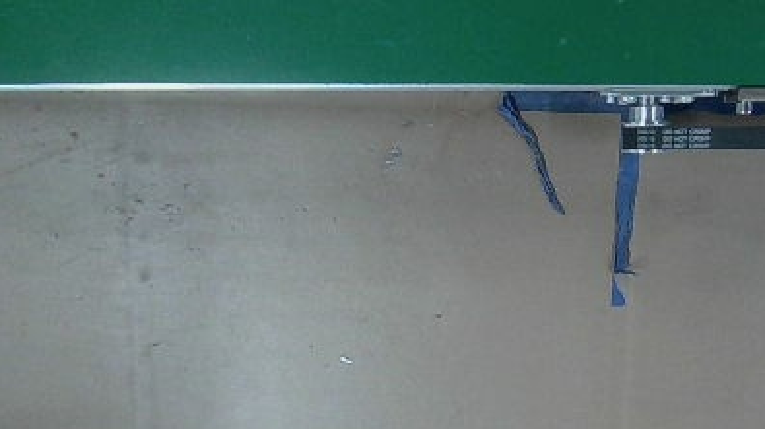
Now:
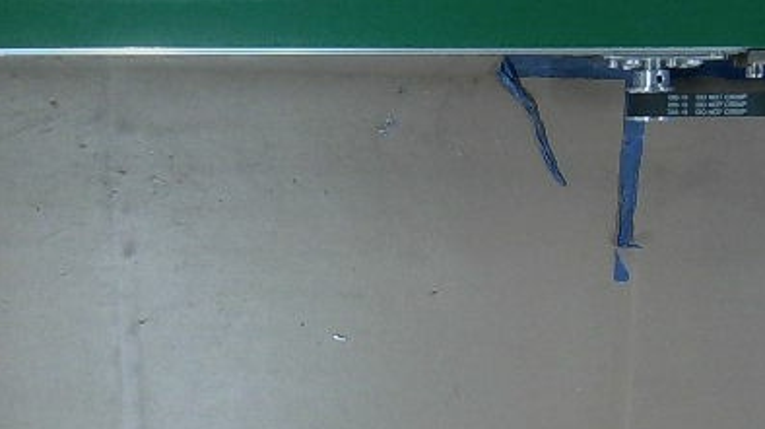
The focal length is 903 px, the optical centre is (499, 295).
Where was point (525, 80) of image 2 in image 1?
[525, 114]
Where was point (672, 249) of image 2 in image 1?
[667, 275]
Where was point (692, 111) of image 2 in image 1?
[685, 145]
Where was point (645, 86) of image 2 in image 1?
[640, 121]
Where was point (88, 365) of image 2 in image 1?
[102, 386]
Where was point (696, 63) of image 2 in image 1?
[688, 99]
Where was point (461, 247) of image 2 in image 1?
[463, 273]
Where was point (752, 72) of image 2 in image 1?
[741, 108]
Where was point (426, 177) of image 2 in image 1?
[430, 206]
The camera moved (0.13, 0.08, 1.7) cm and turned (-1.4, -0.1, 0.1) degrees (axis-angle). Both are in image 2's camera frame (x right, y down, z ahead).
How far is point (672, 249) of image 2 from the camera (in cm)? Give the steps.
In image 1: (667, 275)
Lens distortion: small
Corrected for the turn = (667, 275) rotated by (1.4, 0.1, -0.1) degrees = (669, 253)
Parallax in y = 253 - 249 = 4 px, too small to triangulate
Depth: about 44.3 cm
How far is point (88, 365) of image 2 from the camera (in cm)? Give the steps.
In image 1: (102, 386)
Lens distortion: small
Corrected for the turn = (102, 386) rotated by (1.4, 0.1, -0.1) degrees = (105, 364)
Parallax in x = 105 - 88 = 17 px
Pixels from centre = 105 - 499 = -394 px
Depth = (focal length * move right - pixels from centre * move ahead) / parallax = (903 * 0.13 - (-394) * 1.7) / 17 = (117.39 - (-669.8)) / 17 = 787.19 / 17 = 46.3 cm
